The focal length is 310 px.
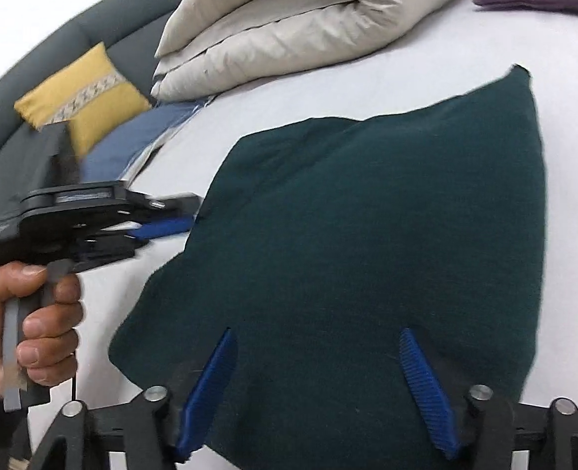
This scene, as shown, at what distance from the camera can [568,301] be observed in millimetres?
98

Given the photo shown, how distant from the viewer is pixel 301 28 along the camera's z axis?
459mm

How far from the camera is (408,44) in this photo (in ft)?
1.299

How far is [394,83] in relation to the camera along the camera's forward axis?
0.319 meters

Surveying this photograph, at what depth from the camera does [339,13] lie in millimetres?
411

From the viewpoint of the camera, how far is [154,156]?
0.685 metres

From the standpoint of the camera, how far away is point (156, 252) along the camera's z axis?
333 mm

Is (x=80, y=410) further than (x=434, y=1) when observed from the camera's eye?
No

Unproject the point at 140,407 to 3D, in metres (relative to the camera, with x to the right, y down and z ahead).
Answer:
(-0.043, 0.047, 0.070)

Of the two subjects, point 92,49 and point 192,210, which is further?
point 92,49

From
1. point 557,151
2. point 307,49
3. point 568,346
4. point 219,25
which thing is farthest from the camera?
point 219,25

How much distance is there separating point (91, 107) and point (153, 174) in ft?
1.760

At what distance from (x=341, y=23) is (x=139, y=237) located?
1.405 ft

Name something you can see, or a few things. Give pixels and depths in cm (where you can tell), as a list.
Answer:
- yellow cushion [82,96]: 78.1 cm
- rolled beige duvet [308,6]: 46.1 cm
- dark green knitted garment [368,231]

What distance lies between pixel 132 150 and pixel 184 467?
76.3 centimetres

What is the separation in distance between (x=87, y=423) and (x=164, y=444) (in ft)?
0.090

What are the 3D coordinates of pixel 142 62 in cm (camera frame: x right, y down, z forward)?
(-60.1, -69.3, 100.7)

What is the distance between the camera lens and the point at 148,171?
2.035 ft
